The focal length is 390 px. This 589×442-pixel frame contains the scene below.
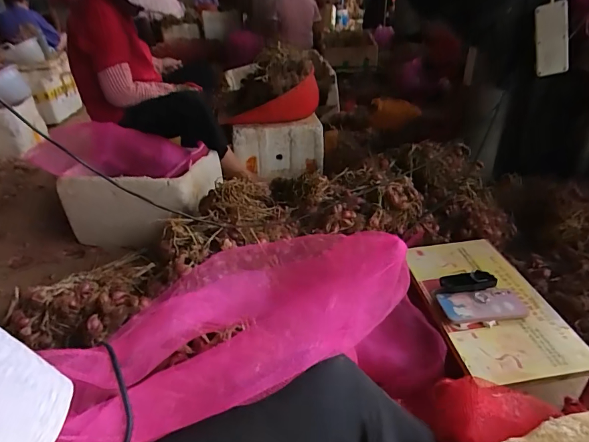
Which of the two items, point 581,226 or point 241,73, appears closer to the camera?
point 581,226

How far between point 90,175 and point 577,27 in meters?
1.514

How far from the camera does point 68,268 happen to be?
4.106 ft

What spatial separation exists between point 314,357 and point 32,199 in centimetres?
194.0

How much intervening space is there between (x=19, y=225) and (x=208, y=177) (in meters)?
0.875

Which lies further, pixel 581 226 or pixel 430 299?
pixel 581 226

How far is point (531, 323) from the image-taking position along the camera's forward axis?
0.754m

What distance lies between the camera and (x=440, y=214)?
1.131 meters

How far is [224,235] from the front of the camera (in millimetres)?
993

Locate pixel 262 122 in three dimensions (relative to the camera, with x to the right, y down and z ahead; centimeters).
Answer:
(-12.3, -37.9, 149.5)

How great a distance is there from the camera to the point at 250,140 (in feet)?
5.010

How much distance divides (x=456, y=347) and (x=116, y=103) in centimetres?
137.6

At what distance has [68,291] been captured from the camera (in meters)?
0.954

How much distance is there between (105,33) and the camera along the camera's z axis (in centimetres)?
128.0

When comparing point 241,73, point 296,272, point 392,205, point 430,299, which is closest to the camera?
point 296,272

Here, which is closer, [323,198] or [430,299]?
[430,299]

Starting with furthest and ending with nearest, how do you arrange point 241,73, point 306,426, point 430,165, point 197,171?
point 241,73, point 197,171, point 430,165, point 306,426

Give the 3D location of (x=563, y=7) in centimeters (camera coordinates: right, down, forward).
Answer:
(73.7, -58.3, 105.8)

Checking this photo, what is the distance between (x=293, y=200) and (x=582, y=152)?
3.435 ft

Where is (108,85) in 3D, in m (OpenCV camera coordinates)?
(-0.666, -0.486, 1.385)

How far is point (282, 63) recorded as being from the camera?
134.2 cm

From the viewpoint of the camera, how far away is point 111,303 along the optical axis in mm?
932

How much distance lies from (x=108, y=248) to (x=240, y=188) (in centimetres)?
62.7
